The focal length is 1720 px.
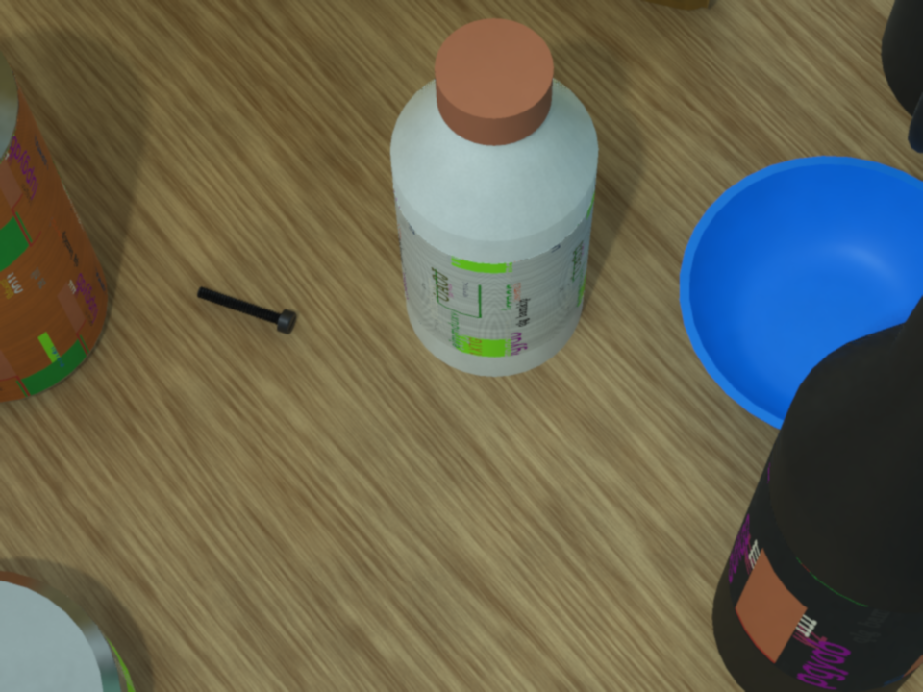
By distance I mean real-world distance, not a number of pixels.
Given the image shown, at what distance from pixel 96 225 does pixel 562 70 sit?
0.17 meters

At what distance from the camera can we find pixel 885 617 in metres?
0.39

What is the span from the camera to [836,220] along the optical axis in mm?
548

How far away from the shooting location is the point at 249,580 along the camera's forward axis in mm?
514

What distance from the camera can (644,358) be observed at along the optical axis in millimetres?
541

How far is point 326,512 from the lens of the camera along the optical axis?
0.52m

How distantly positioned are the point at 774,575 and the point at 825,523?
0.05 metres

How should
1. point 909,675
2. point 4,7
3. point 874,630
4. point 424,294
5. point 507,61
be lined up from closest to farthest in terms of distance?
point 874,630 → point 507,61 → point 909,675 → point 424,294 → point 4,7

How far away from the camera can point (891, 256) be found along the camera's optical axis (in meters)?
0.55

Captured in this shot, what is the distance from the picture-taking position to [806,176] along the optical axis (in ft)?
1.77

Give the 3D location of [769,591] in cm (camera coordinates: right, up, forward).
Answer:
(7.6, -6.1, 42.5)

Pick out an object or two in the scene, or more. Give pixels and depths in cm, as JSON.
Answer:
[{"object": "bowl", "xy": [799, 272], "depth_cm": 54.9}, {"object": "bolt", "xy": [251, 309], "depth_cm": 54.5}]

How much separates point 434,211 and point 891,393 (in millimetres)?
157

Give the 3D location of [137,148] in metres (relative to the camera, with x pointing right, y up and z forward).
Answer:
(-0.109, 0.066, 0.577)

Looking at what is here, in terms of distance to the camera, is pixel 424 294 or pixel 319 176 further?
pixel 319 176

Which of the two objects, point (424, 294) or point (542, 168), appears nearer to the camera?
point (542, 168)

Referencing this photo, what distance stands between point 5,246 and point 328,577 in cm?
13.6

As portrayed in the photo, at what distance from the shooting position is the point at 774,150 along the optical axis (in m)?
0.57
